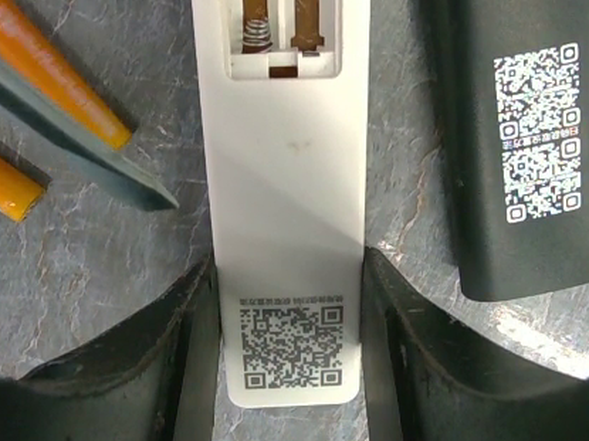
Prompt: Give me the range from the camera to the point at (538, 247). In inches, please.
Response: About 5.4 inches.

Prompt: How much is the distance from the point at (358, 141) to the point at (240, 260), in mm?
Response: About 39 millimetres.

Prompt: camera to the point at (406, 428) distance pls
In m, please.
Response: Around 0.081 metres.

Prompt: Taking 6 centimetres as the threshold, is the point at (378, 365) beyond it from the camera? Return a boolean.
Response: true

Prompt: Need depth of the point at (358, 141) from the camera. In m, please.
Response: 0.120 metres or so.

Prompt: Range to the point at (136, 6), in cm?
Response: Roughly 12.4 centimetres.

